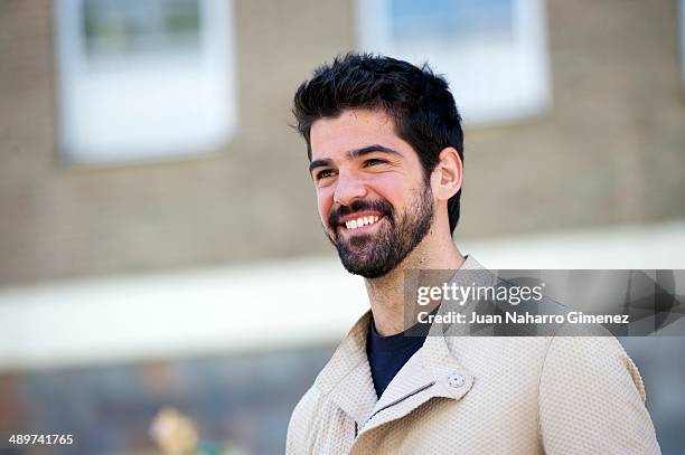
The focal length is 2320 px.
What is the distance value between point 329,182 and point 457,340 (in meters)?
0.44

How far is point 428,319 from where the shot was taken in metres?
4.69

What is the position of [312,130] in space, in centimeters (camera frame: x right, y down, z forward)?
(-6, -21, 494)

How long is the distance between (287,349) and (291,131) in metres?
1.38

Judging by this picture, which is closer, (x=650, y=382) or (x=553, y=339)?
(x=553, y=339)

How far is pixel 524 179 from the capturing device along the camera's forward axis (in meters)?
14.1

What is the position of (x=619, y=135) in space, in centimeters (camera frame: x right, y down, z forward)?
(165, -55, 1383)

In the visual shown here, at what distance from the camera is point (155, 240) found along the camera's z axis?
50.3 feet

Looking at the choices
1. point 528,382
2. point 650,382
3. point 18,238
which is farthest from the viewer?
point 18,238

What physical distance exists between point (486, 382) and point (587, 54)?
31.8 feet

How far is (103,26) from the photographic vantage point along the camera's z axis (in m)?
15.7

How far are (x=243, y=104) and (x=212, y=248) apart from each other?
0.96m

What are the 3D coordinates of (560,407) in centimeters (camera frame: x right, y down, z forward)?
(39, 32, 413)

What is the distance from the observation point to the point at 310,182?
14738mm

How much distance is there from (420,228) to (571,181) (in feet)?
30.6

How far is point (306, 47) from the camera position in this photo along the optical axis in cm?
1471

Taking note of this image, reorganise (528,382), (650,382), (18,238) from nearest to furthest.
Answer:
(528,382), (650,382), (18,238)

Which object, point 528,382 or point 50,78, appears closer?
point 528,382

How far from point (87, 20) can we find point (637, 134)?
13.4 feet

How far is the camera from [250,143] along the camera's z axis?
15.0 meters

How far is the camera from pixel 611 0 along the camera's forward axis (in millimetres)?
13771

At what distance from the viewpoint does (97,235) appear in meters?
15.5
